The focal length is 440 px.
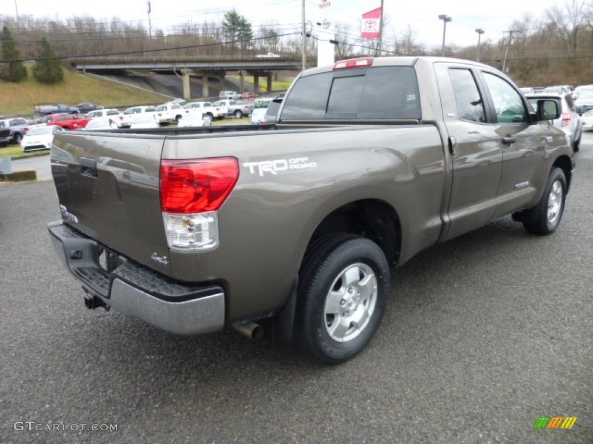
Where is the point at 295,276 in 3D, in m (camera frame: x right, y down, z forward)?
(0.00, 0.30, 2.41)

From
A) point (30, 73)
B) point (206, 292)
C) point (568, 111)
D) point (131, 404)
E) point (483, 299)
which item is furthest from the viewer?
point (30, 73)

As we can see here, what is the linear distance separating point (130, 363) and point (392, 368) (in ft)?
5.62

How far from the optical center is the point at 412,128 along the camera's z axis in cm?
307

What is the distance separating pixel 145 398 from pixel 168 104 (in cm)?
4286

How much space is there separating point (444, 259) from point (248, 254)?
3057mm

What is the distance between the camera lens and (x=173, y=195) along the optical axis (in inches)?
79.2

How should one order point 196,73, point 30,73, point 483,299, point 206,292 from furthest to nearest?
1. point 196,73
2. point 30,73
3. point 483,299
4. point 206,292

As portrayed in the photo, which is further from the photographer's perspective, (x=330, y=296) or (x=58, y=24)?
(x=58, y=24)

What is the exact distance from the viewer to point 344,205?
269 cm

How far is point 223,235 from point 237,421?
41.4 inches

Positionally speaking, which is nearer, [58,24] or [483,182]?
[483,182]

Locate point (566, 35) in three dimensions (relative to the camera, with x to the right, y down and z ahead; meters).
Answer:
(45.24, -31.27, 73.00)

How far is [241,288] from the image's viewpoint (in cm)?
221

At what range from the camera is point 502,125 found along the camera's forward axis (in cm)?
396

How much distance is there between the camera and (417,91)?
340 centimetres

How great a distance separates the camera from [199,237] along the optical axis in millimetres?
2031

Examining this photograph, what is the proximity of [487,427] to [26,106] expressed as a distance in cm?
7053

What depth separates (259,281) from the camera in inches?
88.8

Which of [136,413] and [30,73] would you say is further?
[30,73]

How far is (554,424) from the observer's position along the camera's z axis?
2285 millimetres

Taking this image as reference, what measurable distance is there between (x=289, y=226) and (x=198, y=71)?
8295 centimetres

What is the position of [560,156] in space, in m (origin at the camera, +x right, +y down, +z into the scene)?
(3.05, -0.75, 5.03)
